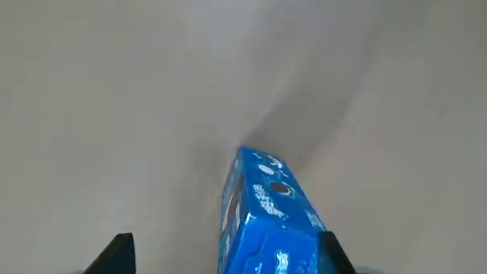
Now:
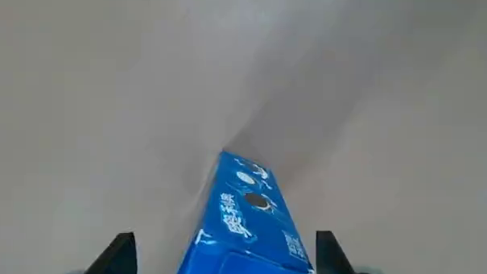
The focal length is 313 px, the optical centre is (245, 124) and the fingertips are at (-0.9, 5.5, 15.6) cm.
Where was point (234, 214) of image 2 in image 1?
[267, 200]
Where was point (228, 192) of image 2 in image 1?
[257, 183]
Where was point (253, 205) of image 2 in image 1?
[278, 191]
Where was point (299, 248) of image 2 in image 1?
[318, 221]
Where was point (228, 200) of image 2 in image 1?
[259, 189]
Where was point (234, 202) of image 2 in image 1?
[264, 191]
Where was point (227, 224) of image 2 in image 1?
[265, 208]
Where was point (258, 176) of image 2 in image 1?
[275, 166]
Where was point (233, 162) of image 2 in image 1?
[253, 156]
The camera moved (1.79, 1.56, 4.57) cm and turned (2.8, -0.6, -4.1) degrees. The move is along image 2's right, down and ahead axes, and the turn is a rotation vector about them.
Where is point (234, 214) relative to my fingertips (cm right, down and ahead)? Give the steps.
Match in image 1: (267, 200)
Lens distortion: small
With the camera's turn undone = (267, 200) rotated by (-2.8, 0.6, 4.1) degrees = (264, 218)
Parallax in x = 264 - 234 = 30 px
Pixels from centre = 264 - 245 = 19 px
Depth = (focal length * move right - pixels from centre * move ahead) / parallax = (313 * 1.79 - 19 * 4.57) / 30 = (560.27 - 86.83) / 30 = 473.44 / 30 = 15.8 cm
Right of the camera = (x - centre x) * depth / focal length = (234 - 245) * 15.8 / 313 = -0.6 cm
Down from the camera = (y - centre y) * depth / focal length = (214 - 124) * 15.8 / 313 = 4.5 cm
Offset = (right, down, depth) - fingertips = (-0.6, 4.5, 15.8) - (-0.9, 5.5, 15.6) = (0.3, -1.0, 0.2) cm
Between the fingers? yes
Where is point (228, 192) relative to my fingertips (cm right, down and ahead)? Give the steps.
Match in image 1: (257, 183)
Lens distortion: small
With the camera's turn undone = (257, 183) rotated by (-2.8, 0.6, 4.1) degrees = (256, 200)
Parallax in x = 256 - 228 = 28 px
Pixels from centre = 256 - 245 = 11 px
Depth = (focal length * move right - pixels from centre * move ahead) / parallax = (313 * 1.79 - 11 * 4.57) / 28 = (560.27 - 50.27) / 28 = 510 / 28 = 18.2 cm
Right of the camera = (x - centre x) * depth / focal length = (228 - 245) * 18.2 / 313 = -1.0 cm
Down from the camera = (y - centre y) * depth / focal length = (192 - 124) * 18.2 / 313 = 4.0 cm
Offset = (right, down, depth) - fingertips = (-1.0, 4.0, 18.2) - (-0.9, 5.5, 15.6) = (-0.1, -1.5, 2.6) cm
Between the fingers? no
